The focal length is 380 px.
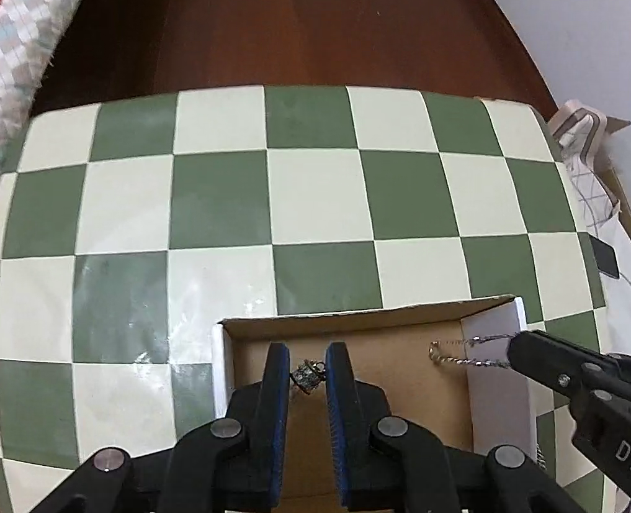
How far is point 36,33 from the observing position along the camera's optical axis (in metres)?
0.323

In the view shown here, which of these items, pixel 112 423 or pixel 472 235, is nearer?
pixel 112 423

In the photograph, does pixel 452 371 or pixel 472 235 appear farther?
pixel 472 235

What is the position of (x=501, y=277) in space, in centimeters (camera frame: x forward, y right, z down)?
(29.5, 15.7, 1.8)

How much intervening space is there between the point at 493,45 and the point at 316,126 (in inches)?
46.53

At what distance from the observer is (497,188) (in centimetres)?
32.2

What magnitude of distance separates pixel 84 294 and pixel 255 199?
0.148 meters

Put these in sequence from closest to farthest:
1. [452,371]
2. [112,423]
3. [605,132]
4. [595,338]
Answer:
[112,423] → [452,371] → [595,338] → [605,132]

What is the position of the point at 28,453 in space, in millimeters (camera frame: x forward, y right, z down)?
(195, -212, 148)

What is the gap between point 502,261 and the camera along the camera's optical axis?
0.300 m

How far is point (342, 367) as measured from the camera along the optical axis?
0.346 ft

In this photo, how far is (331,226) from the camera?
0.284 meters

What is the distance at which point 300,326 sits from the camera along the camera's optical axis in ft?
0.712

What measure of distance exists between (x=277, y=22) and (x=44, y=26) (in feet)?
2.472

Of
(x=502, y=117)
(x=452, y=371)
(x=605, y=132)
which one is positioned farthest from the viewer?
(x=605, y=132)

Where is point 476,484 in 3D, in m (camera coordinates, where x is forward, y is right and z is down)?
(0.063, 0.033, 0.046)

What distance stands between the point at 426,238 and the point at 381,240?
1.53 inches

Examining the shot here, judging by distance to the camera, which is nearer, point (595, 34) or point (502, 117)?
point (502, 117)

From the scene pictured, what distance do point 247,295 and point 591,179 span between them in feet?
2.738

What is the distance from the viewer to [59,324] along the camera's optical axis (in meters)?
0.229

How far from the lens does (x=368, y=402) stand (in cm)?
9.2

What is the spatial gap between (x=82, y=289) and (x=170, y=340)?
7.9 centimetres

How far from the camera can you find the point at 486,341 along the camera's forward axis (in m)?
0.241
